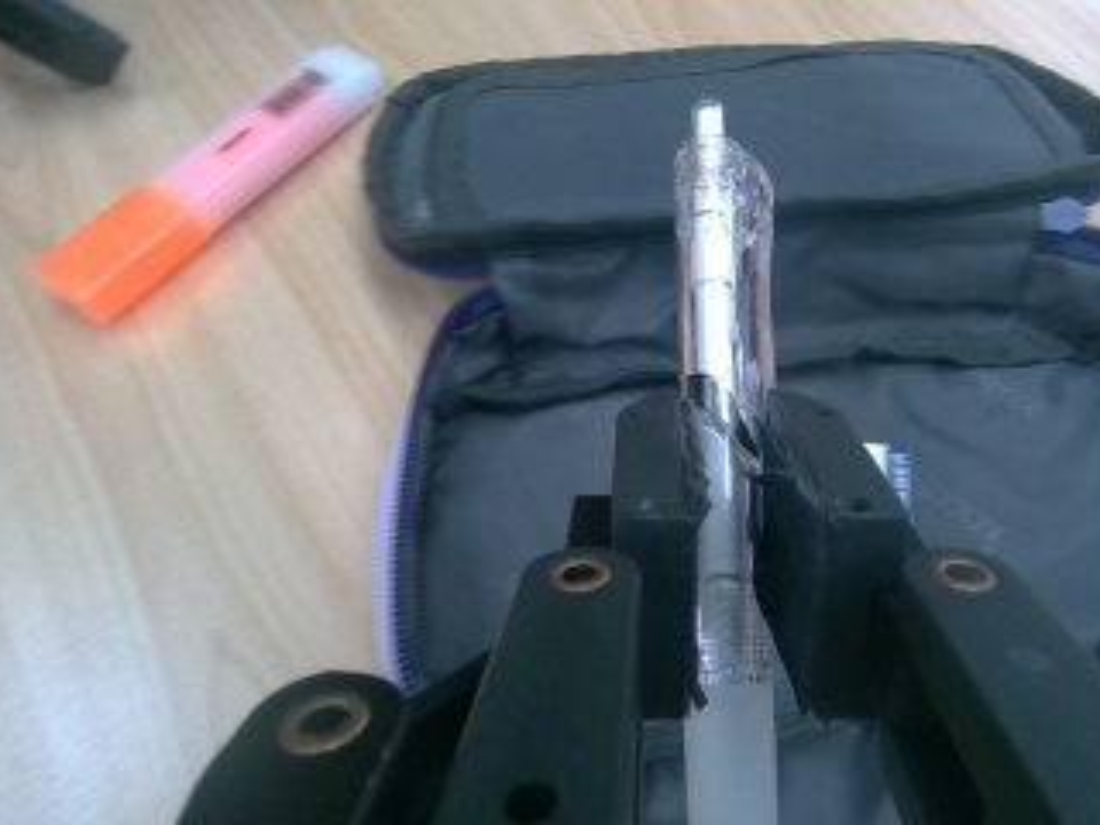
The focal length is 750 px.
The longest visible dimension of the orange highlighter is 0.12 m.
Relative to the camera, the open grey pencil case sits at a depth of 0.20 m.
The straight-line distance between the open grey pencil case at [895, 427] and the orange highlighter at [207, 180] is 0.21 m.
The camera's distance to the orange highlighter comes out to 0.22 m.
